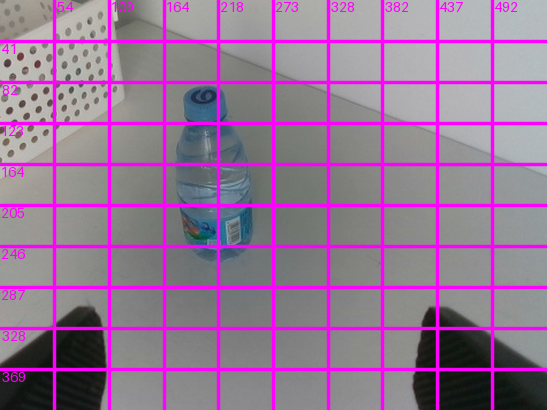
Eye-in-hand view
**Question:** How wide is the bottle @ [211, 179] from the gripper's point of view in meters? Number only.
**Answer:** 0.060

